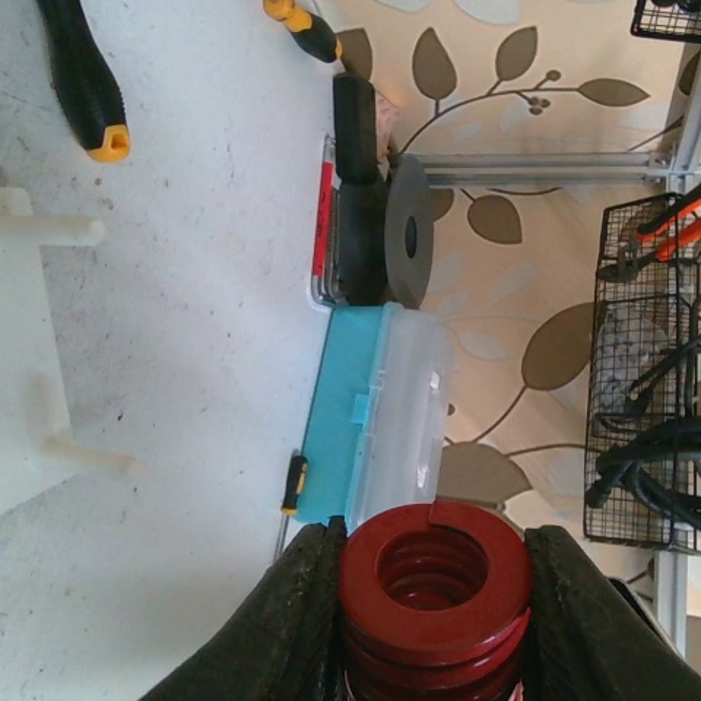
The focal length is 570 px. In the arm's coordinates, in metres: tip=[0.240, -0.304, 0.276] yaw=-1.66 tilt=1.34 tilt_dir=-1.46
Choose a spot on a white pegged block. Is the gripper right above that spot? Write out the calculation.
White pegged block: pixel (3, 367)
Going straight down, the gripper lands at: (439, 557)
Gap right in the picture: about 0.130 m (measured parallel to the ground, though from here the point appears left of the landing spot)
Gap up in the picture: about -0.016 m (measured parallel to the ground, though from here the point appears above the landing spot)
Picture right, in the arm's axes = (cos(yaw), sin(yaw)) = (cos(-1.66), sin(-1.66)) = (-0.089, -0.996)
Picture up, in the arm's axes = (-sin(yaw), cos(yaw)) = (0.996, -0.089)
Move = gap right * picture right + gap up * picture up = 0.130 * (-0.089, -0.996) + (-0.016) * (0.996, -0.089) = (-0.028, -0.128) m
Target = tip + move = (0.240, -0.304) + (-0.028, -0.128) = (0.212, -0.432) m
Distance to move = sqrt((-0.028)^2 + (-0.128)^2) = 0.131 m
Lined up (within 0.02 m)? 0.131 >= 0.02, so no
